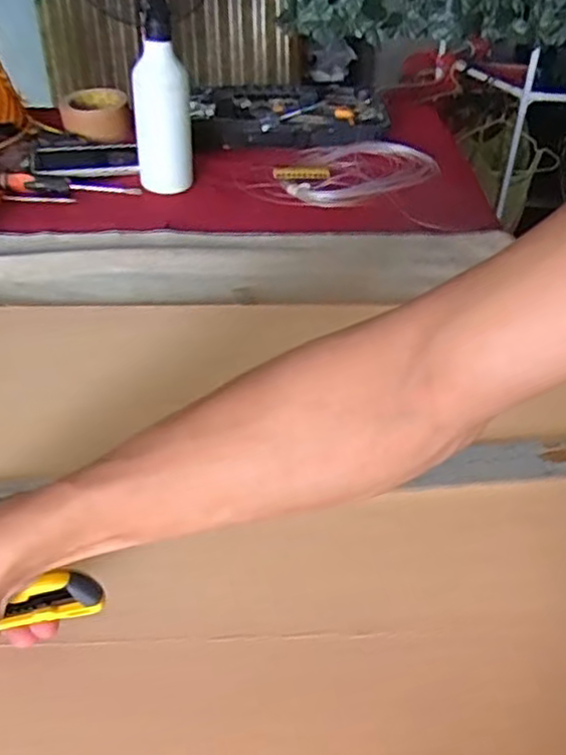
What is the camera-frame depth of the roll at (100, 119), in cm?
106.5
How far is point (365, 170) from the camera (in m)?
0.968
